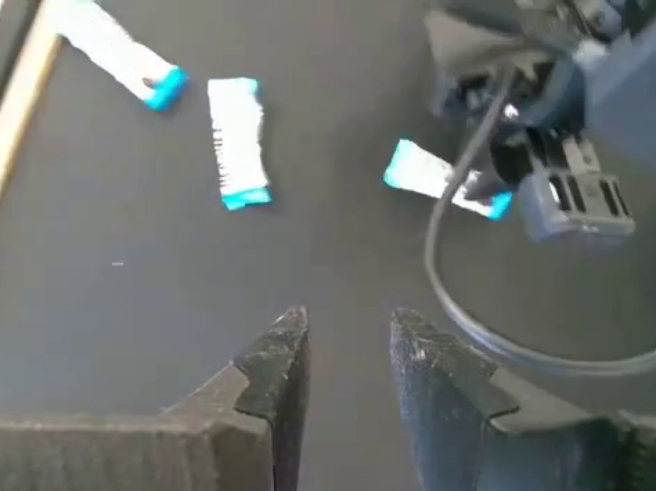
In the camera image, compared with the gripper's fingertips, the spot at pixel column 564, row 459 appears lower.
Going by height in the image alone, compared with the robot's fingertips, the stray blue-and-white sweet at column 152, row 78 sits higher.
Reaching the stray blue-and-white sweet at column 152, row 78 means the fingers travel 5in left, 3in up and 9in forward.
